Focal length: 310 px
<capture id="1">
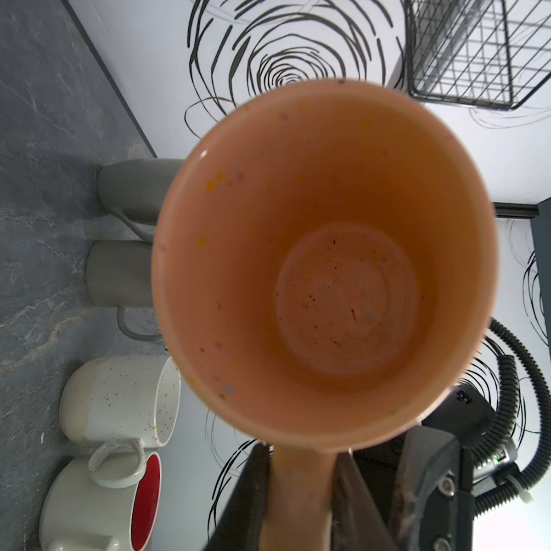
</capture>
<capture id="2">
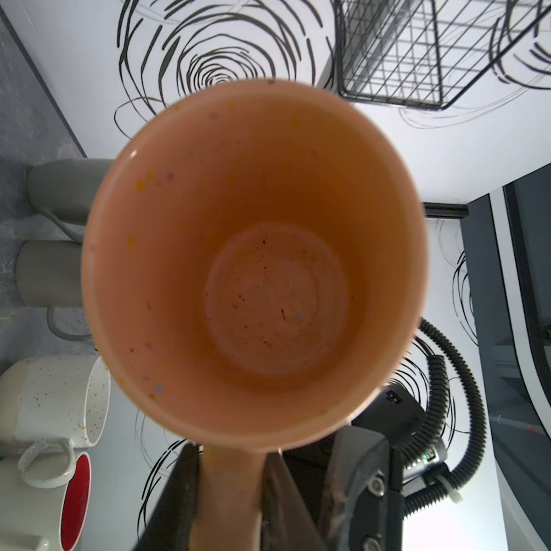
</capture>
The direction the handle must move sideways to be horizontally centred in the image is right.
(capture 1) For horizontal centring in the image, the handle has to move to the right.
